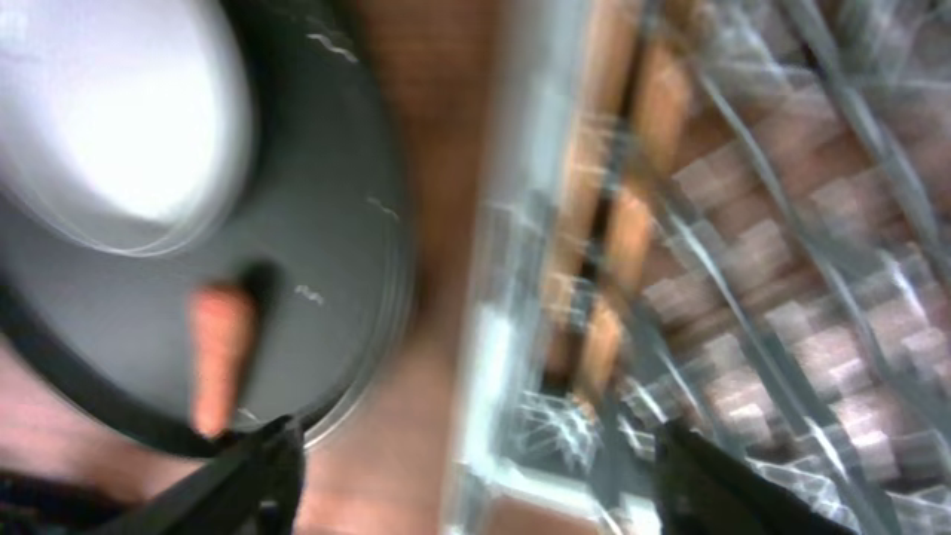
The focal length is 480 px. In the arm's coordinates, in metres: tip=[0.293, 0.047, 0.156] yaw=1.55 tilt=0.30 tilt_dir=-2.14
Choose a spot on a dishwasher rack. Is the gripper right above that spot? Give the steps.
Dishwasher rack: pixel (783, 324)
Where the gripper would land: (524, 322)
Offset right in the picture ≈ 0.110 m
Offset up in the picture ≈ -0.028 m
Picture right, in the arm's axes = (cos(yaw), sin(yaw)) = (cos(1.55), sin(1.55)) = (0.021, 1.000)
Picture up, in the arm's axes = (-sin(yaw), cos(yaw)) = (-1.000, 0.021)
Move = offset right * picture right + offset up * picture up = 0.110 * (0.021, 1.000) + (-0.028) * (-1.000, 0.021) = (0.030, 0.109) m
Target = tip + move = (0.293, 0.047) + (0.030, 0.109) = (0.323, 0.156) m
Distance to move = sqrt(0.030^2 + 0.109^2) = 0.113 m
Lined up (within 0.02 m)? 0.113 >= 0.02, so no
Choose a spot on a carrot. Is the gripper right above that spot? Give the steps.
Carrot: pixel (223, 306)
Where the gripper would land: (524, 322)
Offset right in the picture ≈ -0.188 m
Offset up in the picture ≈ -0.041 m, after correcting for the viewing angle (in raw pixels, the point is above the landing spot)
Picture right, in the arm's axes = (cos(yaw), sin(yaw)) = (cos(1.55), sin(1.55)) = (0.021, 1.000)
Picture up, in the arm's axes = (-sin(yaw), cos(yaw)) = (-1.000, 0.021)
Move = offset right * picture right + offset up * picture up = -0.188 * (0.021, 1.000) + (-0.041) * (-1.000, 0.021) = (0.037, -0.189) m
Target = tip + move = (0.293, 0.047) + (0.037, -0.189) = (0.330, -0.142) m
Distance to move = sqrt(0.037^2 + (-0.189)^2) = 0.193 m
Lined up (within 0.02 m)? 0.193 >= 0.02, so no
